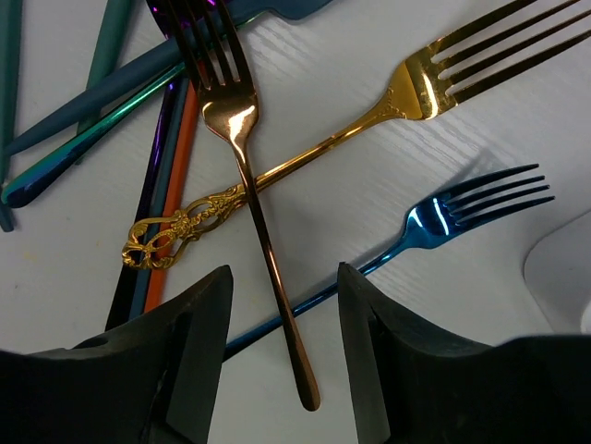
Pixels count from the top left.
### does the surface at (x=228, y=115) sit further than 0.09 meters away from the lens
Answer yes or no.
yes

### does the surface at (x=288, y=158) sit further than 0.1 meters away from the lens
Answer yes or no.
yes

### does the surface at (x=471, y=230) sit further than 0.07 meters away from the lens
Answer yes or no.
yes

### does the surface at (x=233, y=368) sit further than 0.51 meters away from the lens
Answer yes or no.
no

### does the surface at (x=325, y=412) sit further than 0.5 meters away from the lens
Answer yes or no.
no

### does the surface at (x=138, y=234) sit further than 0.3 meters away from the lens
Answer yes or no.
no

